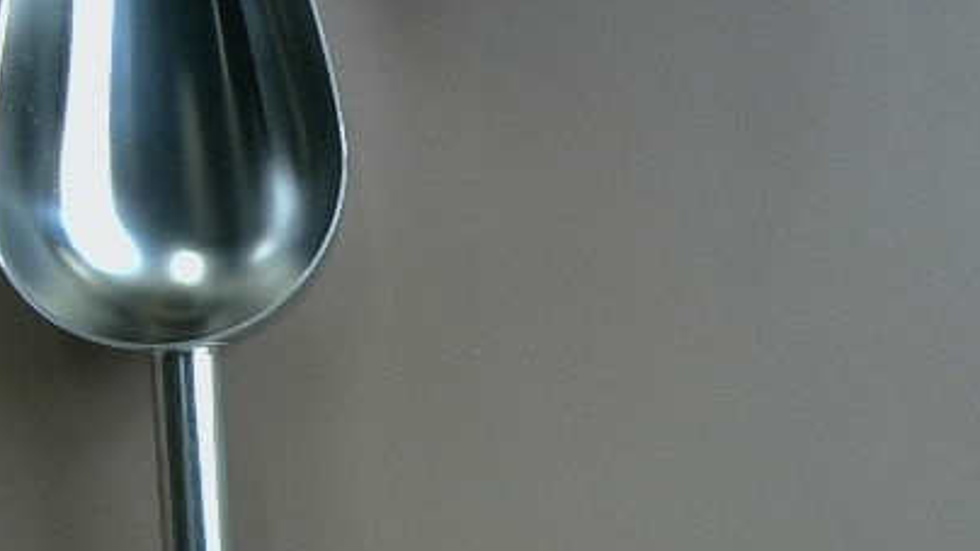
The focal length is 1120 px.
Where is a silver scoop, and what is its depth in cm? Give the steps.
Pixel: (161, 146)
Opposite edges: (6, 274), (311, 274)
Apparent size = 311 - 6 = 305 px
Physical size ≈ 7.8 cm
Distance from the camera = focal length × physical size / apparent size = 1120 × 7.8 / 305 = 28.6 cm
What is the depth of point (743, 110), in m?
0.33
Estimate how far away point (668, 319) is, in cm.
33.7
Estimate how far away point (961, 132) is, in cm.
33.0
